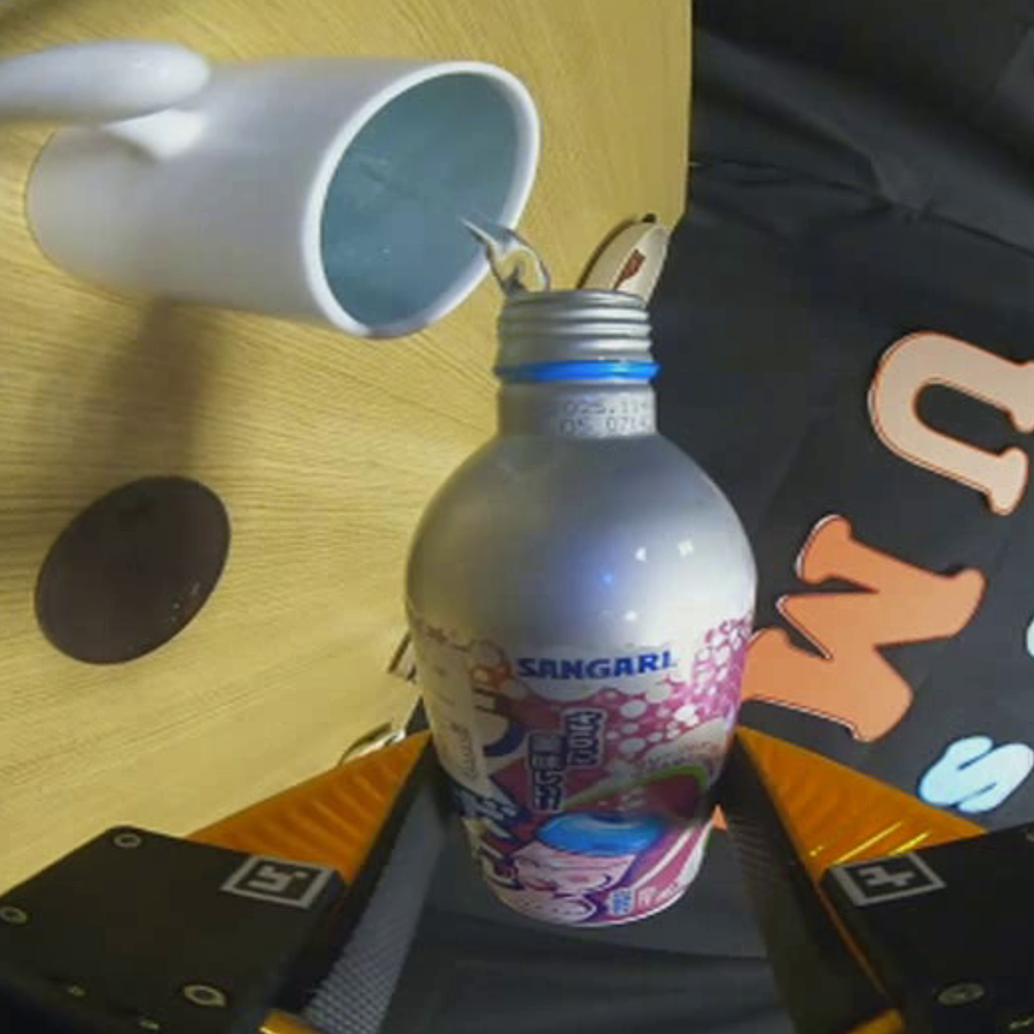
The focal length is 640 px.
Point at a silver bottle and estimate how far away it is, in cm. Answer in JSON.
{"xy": [581, 559], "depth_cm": 10.0}
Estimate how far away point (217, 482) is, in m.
0.254
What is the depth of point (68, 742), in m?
0.197
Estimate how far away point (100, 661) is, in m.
0.210
